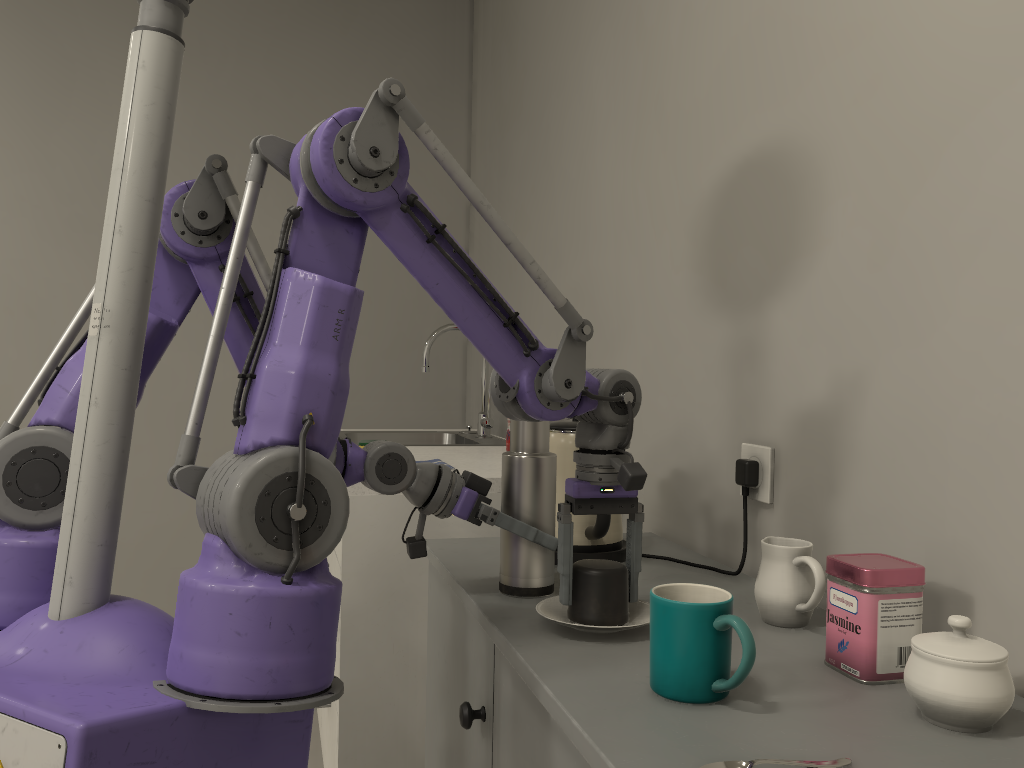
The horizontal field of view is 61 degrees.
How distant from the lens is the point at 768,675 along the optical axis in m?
0.898

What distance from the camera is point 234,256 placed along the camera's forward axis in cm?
87.7

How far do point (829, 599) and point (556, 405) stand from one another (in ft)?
1.167

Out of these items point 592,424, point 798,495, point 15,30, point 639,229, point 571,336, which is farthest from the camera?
point 15,30

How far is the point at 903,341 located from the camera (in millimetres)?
1028

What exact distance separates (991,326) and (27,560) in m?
1.034

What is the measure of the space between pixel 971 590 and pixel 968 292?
1.034ft

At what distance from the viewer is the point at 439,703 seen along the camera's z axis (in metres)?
1.448

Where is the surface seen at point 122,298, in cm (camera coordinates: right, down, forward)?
(-38.0, -8.3, 85.5)

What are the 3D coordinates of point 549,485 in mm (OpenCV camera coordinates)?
(51, 137, 1186)

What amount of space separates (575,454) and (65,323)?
8.392ft

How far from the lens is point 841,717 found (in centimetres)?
79.2

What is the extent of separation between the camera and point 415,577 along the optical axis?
1.730m

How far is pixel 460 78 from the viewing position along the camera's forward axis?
335.3 centimetres

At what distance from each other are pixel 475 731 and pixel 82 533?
1.991 ft

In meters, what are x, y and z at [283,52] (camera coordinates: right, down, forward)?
(-0.830, -1.204, 3.182)

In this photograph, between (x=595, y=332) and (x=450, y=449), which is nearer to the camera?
(x=595, y=332)

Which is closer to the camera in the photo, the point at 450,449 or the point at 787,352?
the point at 787,352

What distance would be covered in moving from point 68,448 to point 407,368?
237.0cm

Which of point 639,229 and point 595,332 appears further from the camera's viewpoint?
point 595,332

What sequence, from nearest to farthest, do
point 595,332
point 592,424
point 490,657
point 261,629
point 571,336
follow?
1. point 261,629
2. point 571,336
3. point 592,424
4. point 490,657
5. point 595,332

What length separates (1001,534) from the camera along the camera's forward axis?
34.86 inches

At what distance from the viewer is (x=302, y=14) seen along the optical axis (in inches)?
125.84
